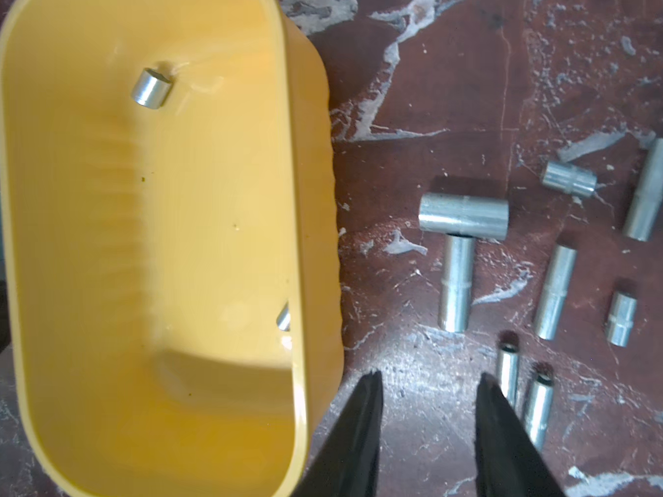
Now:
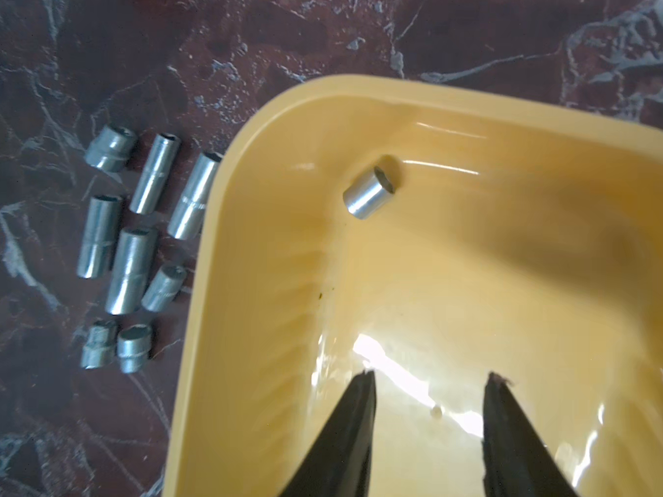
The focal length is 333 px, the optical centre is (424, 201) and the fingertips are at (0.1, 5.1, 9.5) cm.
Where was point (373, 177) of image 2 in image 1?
[146, 73]
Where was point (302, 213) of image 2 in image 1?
[97, 108]
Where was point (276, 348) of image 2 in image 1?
[102, 210]
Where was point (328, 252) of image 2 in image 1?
[139, 145]
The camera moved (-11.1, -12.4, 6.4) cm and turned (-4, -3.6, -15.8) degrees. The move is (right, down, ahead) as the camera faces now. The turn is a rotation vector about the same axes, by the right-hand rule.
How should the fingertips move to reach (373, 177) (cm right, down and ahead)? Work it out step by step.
Same point in image 1: (146, 73)
Lens distortion: small
Without the rotation = (146, 73) rotated by (4, 3.6, 15.8) degrees = (217, -16)
Shift in y = -16 - 177 = -193 px
Pixels from centre = -16 - 201 = -217 px
Depth = (focal length · move down - pixels from centre · move ahead) / shift = (333 · (-12.4) - (-217) · 6.4) / (-193) = (-4129.2 - (-1388.8)) / (-193) = -2740.4 / (-193) = 14.2 cm
Right of the camera = (x - centre x) · depth / focal length = (373 - 424) · 14.2 / 333 = -2.2 cm
Down from the camera = (y - centre y) · depth / focal length = (177 - 201) · 14.2 / 333 = -1.0 cm
From the fingertips = (right, down, depth) - fingertips = (-2.2, -1.0, 14.2) - (0.1, 5.1, 9.5) = (-2.3, -6.1, 4.7) cm
Between the fingers? no
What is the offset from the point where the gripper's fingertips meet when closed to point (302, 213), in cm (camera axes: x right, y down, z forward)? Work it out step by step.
Same point in image 1: (97, 108)
Lens distortion: small
Without the rotation = (97, 108) rotated by (4, 3.6, 15.8) degrees = (165, 7)
Shift in y = 7 - 213 = -206 px
Pixels from centre = 7 - 201 = -194 px
Depth = (focal length · move down - pixels from centre · move ahead) / shift = (333 · (-12.4) - (-194) · 6.4) / (-206) = (-4129.2 - (-1241.6)) / (-206) = -2887.6 / (-206) = 14.0 cm
Right of the camera = (x - centre x) · depth / focal length = (302 - 424) · 14.0 / 333 = -5.1 cm
Down from the camera = (y - centre y) · depth / focal length = (213 - 201) · 14.0 / 333 = 0.5 cm
From the fingertips = (right, down, depth) - fingertips = (-5.1, 0.5, 14.0) - (0.1, 5.1, 9.5) = (-5.2, -4.6, 4.5) cm
Between the fingers? no
